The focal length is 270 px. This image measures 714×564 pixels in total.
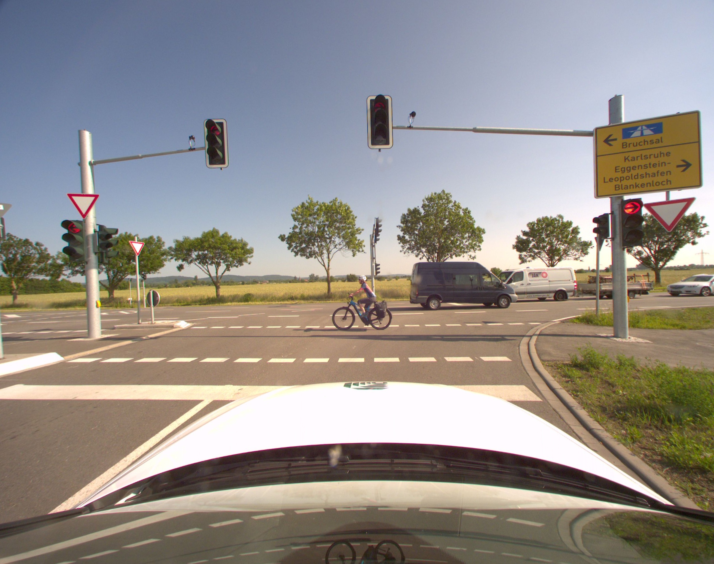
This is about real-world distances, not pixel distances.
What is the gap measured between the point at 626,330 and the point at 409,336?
6281 mm

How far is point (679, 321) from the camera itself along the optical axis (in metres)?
8.53

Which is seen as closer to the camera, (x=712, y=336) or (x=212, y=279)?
(x=712, y=336)

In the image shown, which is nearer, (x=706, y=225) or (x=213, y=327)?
(x=213, y=327)

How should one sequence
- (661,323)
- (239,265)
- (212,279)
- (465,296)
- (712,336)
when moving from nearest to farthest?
(712,336), (661,323), (465,296), (212,279), (239,265)

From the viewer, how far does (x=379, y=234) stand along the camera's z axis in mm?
22259

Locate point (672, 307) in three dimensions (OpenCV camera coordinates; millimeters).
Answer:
(14442, 1229, 12411)

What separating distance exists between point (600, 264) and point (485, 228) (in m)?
25.0

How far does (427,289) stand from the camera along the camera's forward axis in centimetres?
1423

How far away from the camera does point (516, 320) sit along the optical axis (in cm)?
966

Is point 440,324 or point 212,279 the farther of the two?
point 212,279

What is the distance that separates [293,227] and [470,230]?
68.2ft

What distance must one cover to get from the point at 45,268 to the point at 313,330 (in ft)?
161

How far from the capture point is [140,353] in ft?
19.6

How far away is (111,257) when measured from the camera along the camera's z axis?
8.53 meters

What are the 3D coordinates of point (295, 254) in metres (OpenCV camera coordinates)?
(-8.78, -3.33, 35.20)

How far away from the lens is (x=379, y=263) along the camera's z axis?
82.5 feet

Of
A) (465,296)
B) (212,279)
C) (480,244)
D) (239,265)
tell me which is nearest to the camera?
(465,296)

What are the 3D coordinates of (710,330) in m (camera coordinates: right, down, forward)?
(10.17, 1.43, 7.79)

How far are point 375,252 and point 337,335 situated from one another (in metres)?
17.7

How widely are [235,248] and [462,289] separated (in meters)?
29.7

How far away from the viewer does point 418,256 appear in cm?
3791

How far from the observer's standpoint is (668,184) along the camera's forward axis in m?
6.34
